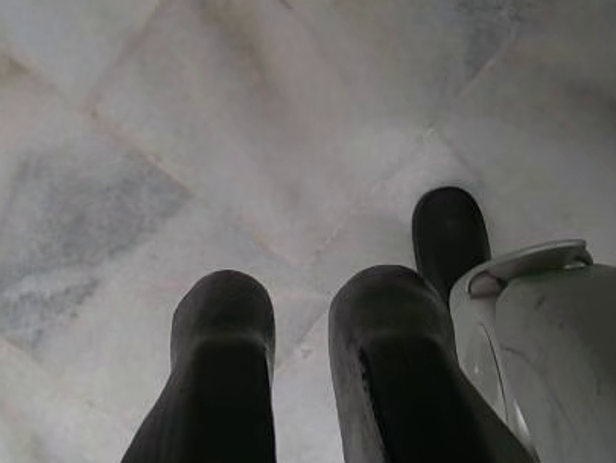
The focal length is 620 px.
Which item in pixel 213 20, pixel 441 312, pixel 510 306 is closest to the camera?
pixel 441 312

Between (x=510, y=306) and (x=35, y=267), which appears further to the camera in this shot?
(x=35, y=267)

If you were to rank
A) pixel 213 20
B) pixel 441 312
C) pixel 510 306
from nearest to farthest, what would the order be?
pixel 441 312
pixel 510 306
pixel 213 20

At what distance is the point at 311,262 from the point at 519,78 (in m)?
0.251

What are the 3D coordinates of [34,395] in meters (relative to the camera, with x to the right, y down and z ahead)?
(-0.282, 0.168, 0.601)

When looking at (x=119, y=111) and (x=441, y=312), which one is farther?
(x=119, y=111)

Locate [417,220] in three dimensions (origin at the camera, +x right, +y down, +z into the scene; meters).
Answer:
(0.099, -0.010, 0.580)

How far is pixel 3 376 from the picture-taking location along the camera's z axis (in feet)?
1.966

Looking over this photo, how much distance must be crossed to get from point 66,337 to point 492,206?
0.432m

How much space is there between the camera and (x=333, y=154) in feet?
1.920

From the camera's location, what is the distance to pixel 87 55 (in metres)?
0.575

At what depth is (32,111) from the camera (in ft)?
1.897

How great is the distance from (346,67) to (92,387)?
39.8cm

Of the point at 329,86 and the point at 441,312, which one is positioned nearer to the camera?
the point at 441,312

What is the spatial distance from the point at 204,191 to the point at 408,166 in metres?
0.192

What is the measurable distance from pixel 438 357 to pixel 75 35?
23.09 inches

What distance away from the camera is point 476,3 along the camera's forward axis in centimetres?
57.8

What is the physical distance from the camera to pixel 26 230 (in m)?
0.587

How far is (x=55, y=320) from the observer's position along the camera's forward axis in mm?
595

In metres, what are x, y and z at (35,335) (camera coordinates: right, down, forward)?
(-0.276, 0.105, 0.596)

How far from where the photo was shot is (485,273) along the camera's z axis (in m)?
0.289

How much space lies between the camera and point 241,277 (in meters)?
0.097

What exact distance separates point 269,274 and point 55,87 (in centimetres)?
27.1
